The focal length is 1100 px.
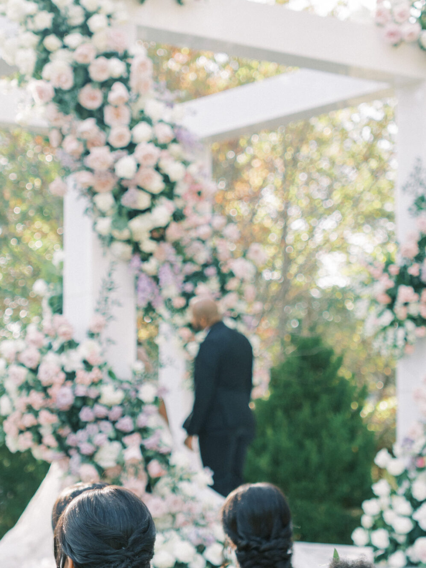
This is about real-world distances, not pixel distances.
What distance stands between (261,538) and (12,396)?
269 cm

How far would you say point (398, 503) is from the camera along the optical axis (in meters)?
6.11

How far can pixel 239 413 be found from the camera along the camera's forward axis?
6.64m

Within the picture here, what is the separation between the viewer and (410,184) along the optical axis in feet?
21.8

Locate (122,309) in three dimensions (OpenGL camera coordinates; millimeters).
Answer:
(-477, -133, -5803)

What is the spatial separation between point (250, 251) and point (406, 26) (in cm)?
163

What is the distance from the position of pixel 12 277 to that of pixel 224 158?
3130 mm

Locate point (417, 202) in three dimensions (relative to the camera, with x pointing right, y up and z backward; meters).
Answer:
(1.22, 0.49, -6.55)

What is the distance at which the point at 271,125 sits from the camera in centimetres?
800

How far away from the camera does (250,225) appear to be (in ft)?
45.8

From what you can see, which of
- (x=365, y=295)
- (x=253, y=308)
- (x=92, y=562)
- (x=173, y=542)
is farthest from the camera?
(x=253, y=308)

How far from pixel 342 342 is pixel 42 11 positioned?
10153 millimetres

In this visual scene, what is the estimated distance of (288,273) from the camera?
1400 centimetres

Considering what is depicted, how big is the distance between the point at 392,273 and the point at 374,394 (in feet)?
34.6

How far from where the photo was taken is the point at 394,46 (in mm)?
6599

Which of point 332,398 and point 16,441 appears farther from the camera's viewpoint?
point 332,398

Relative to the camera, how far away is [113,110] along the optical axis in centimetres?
557

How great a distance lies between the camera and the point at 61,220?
13292 millimetres

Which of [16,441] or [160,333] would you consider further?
[160,333]

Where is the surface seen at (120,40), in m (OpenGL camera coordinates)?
(-0.47, 1.23, -5.56)

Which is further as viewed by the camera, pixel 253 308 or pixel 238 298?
pixel 253 308

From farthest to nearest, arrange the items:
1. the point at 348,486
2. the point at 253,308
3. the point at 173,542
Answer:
the point at 253,308 > the point at 348,486 > the point at 173,542

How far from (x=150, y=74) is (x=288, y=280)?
858 centimetres
